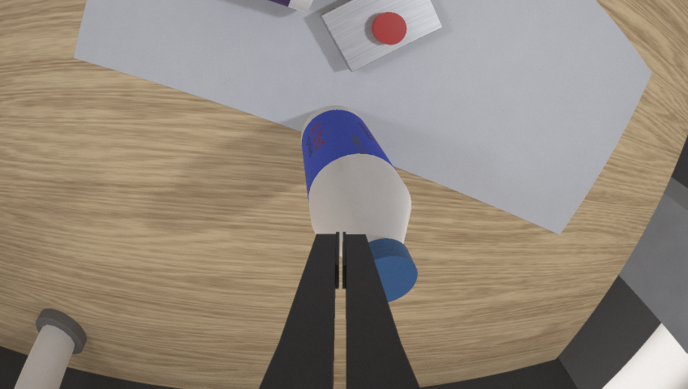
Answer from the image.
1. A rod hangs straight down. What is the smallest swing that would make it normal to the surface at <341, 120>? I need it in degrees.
90 deg.
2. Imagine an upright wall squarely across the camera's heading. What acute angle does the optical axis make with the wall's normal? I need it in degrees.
59 deg.
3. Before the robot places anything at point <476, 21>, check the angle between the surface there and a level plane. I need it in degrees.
0 deg.
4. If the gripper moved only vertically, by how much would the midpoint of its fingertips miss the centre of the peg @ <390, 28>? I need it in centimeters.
8.9 cm.
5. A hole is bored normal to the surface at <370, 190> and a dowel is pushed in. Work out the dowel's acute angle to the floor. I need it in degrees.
25 deg.
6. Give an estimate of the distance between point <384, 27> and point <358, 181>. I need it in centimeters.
14.2 cm.
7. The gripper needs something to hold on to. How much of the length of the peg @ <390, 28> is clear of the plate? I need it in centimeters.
0.9 cm.
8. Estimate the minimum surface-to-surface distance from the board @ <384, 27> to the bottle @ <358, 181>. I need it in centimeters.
3.4 cm.
